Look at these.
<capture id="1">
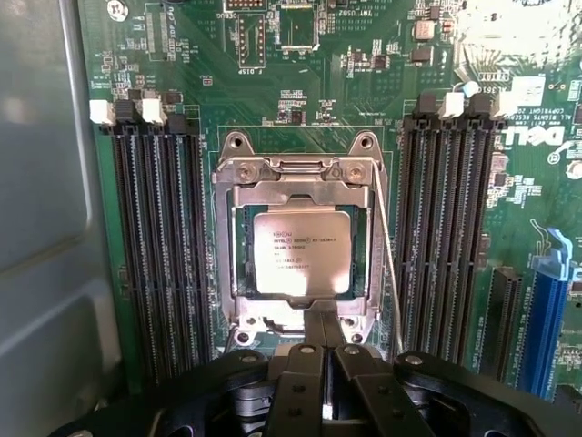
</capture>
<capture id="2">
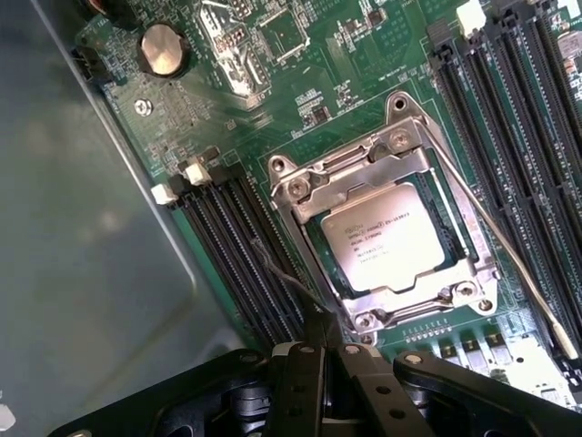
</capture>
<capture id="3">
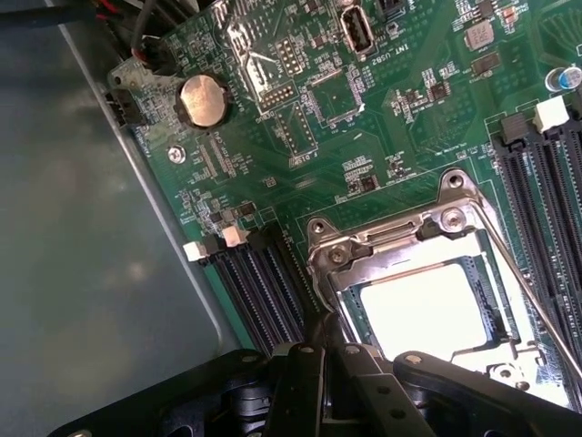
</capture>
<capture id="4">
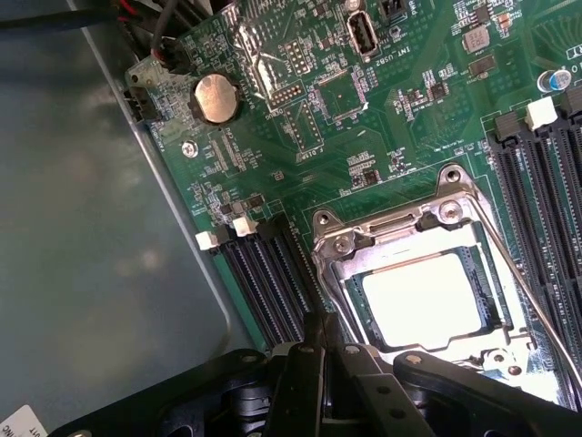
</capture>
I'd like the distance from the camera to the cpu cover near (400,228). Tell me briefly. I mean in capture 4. 146 mm from the camera.
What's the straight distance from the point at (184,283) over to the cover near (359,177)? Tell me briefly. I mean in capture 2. Just about 97 mm.
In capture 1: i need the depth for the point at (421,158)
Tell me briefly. Roughly 152 mm.
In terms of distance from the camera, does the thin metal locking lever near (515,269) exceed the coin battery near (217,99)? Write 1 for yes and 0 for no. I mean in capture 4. 0
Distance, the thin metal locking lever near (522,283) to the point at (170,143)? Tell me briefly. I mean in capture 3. I'd say 148 mm.
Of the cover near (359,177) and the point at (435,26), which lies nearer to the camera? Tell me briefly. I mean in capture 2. The closer one is the point at (435,26).
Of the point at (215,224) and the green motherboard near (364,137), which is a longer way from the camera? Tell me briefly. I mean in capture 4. The point at (215,224) is further.
